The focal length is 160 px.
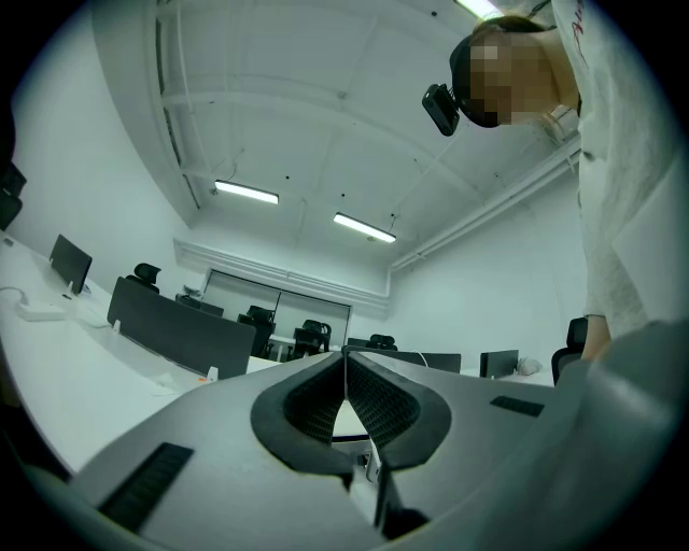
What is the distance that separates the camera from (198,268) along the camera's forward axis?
311.4 cm

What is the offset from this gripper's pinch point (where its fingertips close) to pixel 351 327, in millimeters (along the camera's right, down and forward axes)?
(188, 1299, 3851)

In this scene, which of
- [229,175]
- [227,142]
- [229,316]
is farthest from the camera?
[229,316]

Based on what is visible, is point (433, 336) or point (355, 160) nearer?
point (355, 160)

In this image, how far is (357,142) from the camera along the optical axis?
1992 millimetres

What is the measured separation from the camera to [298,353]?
267.0 cm

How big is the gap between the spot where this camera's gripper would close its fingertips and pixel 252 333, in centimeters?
63.0

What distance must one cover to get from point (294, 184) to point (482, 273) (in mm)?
3709

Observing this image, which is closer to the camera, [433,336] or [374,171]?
[374,171]

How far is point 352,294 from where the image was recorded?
3.850 meters

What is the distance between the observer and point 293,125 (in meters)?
1.819

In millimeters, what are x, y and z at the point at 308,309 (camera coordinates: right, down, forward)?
(-859, 868, 3870)

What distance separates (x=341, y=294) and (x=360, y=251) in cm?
134.2

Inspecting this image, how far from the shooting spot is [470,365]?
1.934m

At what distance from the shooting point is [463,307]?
7.783 feet

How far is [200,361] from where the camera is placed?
0.481 metres

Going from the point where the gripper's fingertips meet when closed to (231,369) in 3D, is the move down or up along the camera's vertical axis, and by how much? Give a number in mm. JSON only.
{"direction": "down", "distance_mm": 325}

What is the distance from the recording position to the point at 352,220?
8.864ft

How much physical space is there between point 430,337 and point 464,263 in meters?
1.552

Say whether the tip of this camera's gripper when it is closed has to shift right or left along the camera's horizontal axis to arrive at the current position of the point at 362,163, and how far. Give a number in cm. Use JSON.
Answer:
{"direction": "right", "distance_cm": 28.8}

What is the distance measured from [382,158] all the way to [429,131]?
2.565 feet

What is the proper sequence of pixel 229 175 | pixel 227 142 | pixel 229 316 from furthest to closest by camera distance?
1. pixel 229 316
2. pixel 229 175
3. pixel 227 142

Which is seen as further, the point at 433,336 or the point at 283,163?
the point at 433,336

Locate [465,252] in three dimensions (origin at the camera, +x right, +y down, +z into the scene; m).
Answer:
(2.234, -0.396, 2.568)

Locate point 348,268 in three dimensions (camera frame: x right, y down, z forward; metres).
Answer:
(0.119, -0.140, 4.207)

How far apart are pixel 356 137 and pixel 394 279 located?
3.534m

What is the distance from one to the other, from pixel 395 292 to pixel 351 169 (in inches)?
124.18
